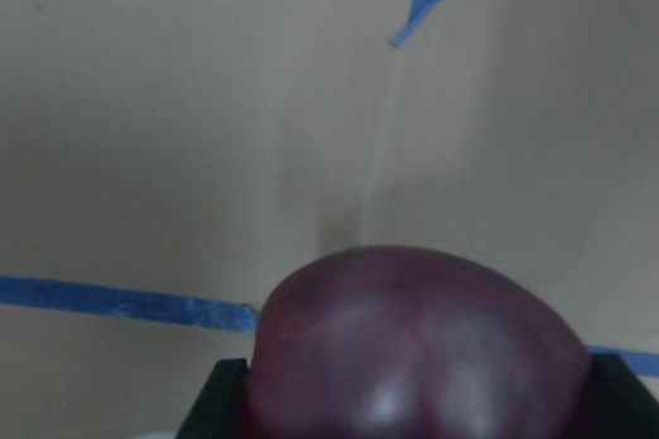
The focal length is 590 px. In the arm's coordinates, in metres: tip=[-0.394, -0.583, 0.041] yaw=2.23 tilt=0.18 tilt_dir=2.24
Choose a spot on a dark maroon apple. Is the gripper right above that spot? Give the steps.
Dark maroon apple: at (399, 354)
Where the gripper would land: (413, 372)
Offset right in the image ≈ -0.007 m
Offset up in the image ≈ 0.013 m
Image right, in the arm's axes = (cos(yaw), sin(yaw)) = (cos(2.23), sin(2.23)) = (-0.612, 0.790)
Image up, in the arm's axes = (-sin(yaw), cos(yaw)) = (-0.790, -0.612)
Move = offset right * image right + offset up * image up = -0.007 * (-0.612, 0.790) + 0.013 * (-0.790, -0.612) = (-0.006, -0.013) m
Goal = tip + move = (-0.394, -0.583) + (-0.006, -0.013) = (-0.400, -0.596) m
Length of the move = sqrt((-0.006)^2 + (-0.013)^2) = 0.014 m
Lined up (within 0.02 m)? 0.014 < 0.02, so yes
